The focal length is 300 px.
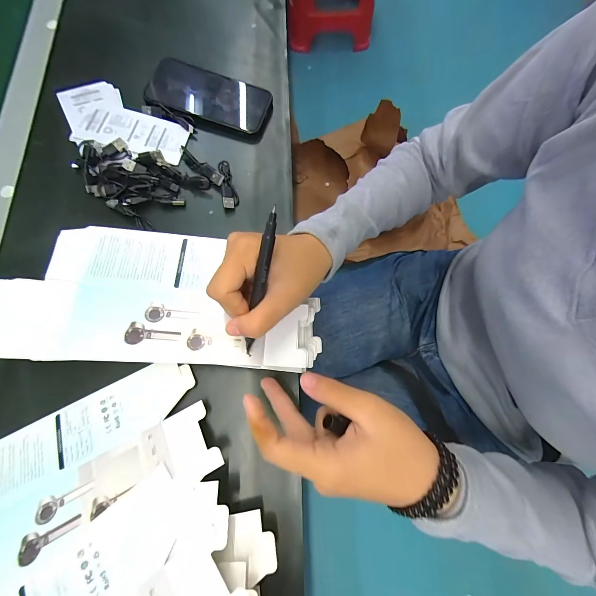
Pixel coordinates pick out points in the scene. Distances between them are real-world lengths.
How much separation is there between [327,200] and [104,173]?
103.2cm

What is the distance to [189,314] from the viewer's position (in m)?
0.260

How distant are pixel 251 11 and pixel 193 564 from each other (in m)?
0.640

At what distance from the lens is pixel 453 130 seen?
0.287 m

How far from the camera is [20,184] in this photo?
33.9 cm

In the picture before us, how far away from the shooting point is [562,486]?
25.0 cm

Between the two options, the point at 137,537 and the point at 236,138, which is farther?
the point at 236,138

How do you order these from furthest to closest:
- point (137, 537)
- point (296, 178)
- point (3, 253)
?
point (296, 178), point (3, 253), point (137, 537)

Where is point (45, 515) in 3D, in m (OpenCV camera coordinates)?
(-0.192, 0.165, 0.227)

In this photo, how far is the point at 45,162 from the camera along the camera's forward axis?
34.5cm

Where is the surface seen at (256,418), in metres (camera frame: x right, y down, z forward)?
(-0.028, 0.080, 0.199)

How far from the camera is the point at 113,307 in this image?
0.255 meters

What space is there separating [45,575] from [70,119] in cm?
43.9

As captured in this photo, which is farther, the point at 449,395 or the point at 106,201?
the point at 449,395

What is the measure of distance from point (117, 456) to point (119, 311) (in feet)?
0.390

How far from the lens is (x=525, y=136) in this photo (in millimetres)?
227

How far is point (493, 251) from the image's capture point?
0.261 metres

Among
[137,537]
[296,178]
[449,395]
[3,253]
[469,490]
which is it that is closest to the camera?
[469,490]

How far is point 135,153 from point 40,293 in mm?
190

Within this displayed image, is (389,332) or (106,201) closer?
(106,201)

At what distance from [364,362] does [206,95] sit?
15.91 inches

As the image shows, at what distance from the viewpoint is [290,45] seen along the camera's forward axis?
140.2 centimetres

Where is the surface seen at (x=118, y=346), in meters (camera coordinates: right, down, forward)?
(-0.147, 0.040, 0.246)
